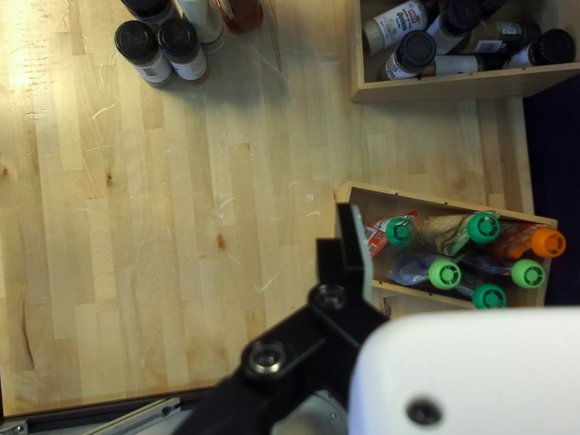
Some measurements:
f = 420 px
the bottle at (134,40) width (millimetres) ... 38
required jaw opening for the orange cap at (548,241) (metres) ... 0.036
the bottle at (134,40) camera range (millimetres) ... 478
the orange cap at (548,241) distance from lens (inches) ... 17.7
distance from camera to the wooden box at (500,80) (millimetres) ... 538
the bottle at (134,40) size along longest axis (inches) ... 3.4
